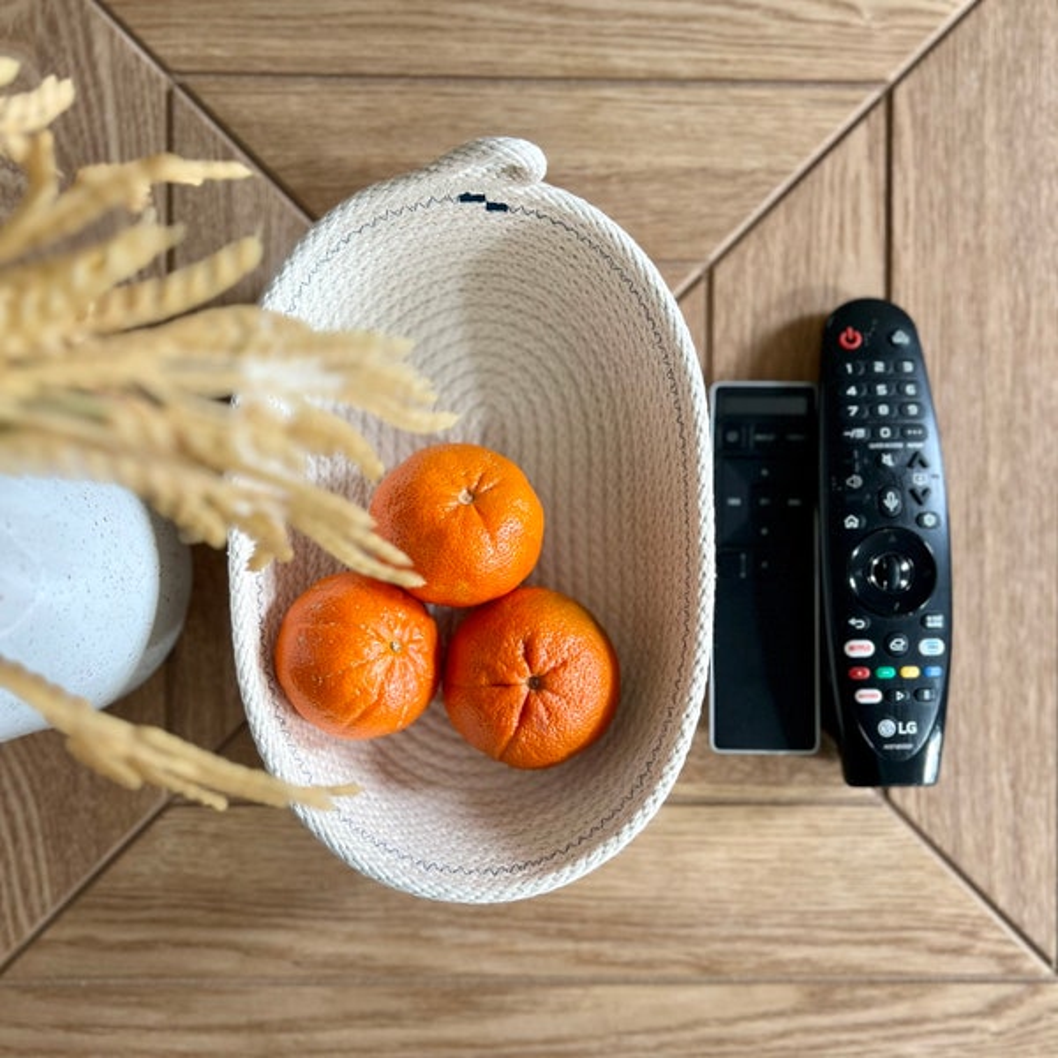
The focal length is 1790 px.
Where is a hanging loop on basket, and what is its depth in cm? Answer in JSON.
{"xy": [492, 161], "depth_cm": 65.0}
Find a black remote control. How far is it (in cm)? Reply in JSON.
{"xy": [884, 549], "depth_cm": 73.1}
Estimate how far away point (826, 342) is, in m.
0.74
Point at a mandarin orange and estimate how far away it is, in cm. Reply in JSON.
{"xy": [531, 678], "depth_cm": 65.7}
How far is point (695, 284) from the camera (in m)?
0.75
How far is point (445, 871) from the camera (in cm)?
67.4
